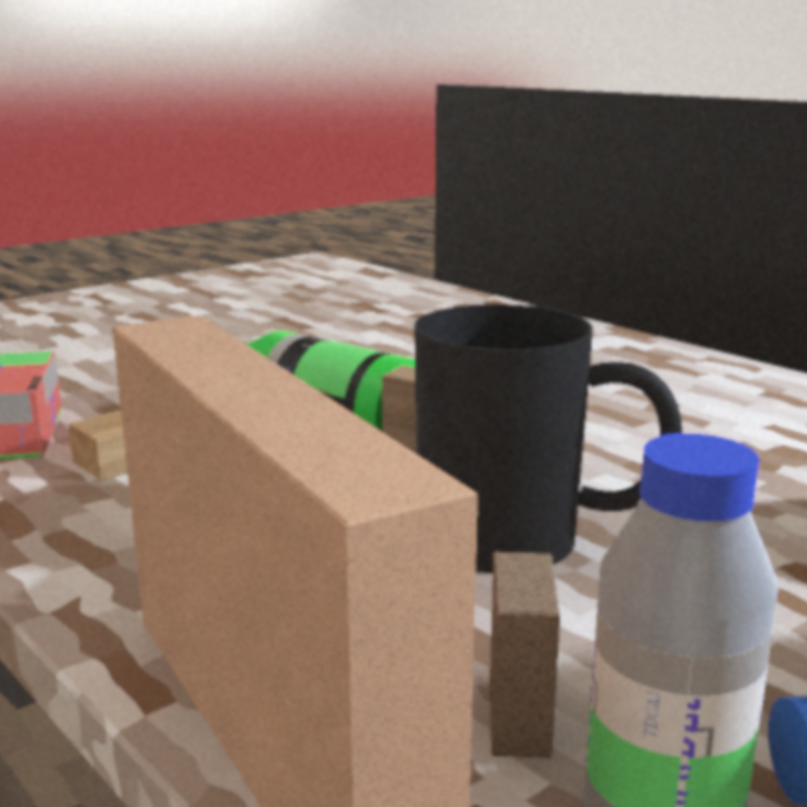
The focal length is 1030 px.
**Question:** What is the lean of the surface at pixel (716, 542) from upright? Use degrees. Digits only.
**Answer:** 25

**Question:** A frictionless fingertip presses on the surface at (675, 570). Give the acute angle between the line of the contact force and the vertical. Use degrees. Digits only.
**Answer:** 65

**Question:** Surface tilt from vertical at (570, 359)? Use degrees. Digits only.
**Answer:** 1

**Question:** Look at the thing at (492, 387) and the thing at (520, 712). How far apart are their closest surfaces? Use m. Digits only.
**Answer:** 0.084

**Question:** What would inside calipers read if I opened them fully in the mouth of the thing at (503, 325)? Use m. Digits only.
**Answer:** 0.076

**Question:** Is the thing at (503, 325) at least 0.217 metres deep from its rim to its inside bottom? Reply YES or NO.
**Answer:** NO

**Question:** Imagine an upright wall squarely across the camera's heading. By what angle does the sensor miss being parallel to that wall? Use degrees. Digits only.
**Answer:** 19

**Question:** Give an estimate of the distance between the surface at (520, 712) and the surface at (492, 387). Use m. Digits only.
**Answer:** 0.143

